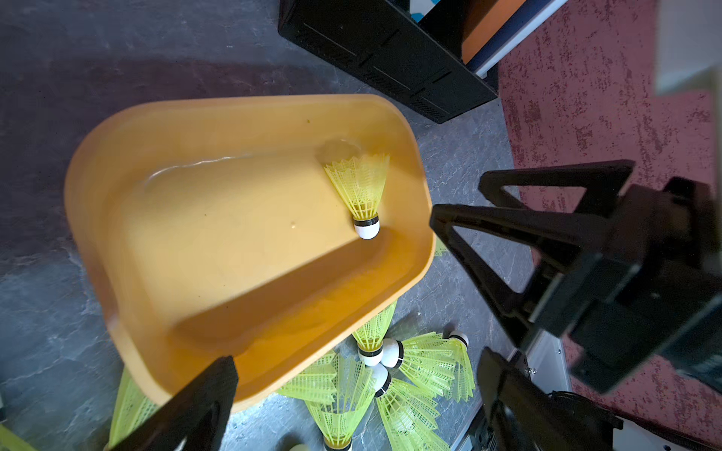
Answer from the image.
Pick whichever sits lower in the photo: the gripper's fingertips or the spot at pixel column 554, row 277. The gripper's fingertips.
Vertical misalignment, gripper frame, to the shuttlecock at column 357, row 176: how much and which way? 0.02 m up.
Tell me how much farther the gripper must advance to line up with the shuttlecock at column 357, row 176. 0.16 m.
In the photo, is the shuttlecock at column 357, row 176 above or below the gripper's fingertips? Above.
